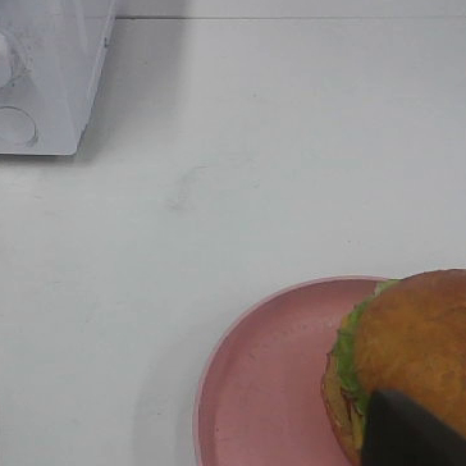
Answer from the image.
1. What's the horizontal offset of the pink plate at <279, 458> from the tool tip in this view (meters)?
Should be 0.062 m to the right.
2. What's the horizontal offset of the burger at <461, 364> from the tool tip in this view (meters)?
Should be 0.133 m to the right.
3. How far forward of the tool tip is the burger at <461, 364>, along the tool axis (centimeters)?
15.5 cm ahead.
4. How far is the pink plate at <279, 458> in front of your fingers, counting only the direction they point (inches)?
About 7.9 in along the axis.
